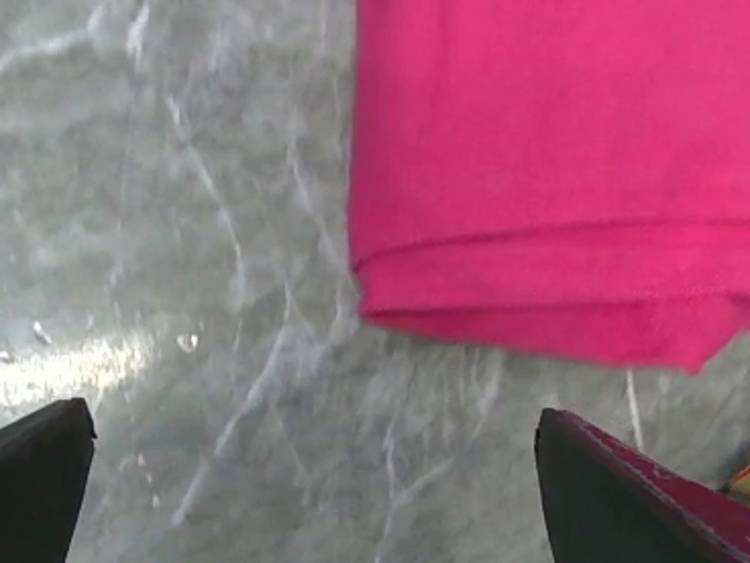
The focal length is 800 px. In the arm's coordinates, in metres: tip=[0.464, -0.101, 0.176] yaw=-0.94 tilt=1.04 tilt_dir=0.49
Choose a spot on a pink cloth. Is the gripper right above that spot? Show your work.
Pink cloth: pixel (661, 125)
Going straight down, the gripper lands at: (232, 430)
Gap right in the image ≈ 0.157 m
Gap up in the image ≈ 0.120 m
Image right, in the arm's axes = (cos(yaw), sin(yaw)) = (cos(-0.94), sin(-0.94)) = (0.590, -0.808)
Image up, in the arm's axes = (-sin(yaw), cos(yaw)) = (0.808, 0.590)
Move = gap right × image right + gap up × image up = 0.157 × (0.590, -0.808) + 0.120 × (0.808, 0.590) = (0.190, -0.056) m
Goal = tip + move = (0.464, -0.101) + (0.190, -0.056) = (0.654, -0.157) m
Length of the move = √(0.190² + (-0.056)²) = 0.198 m
Lined up (within 0.02 m)? 0.198 ≥ 0.02, so no
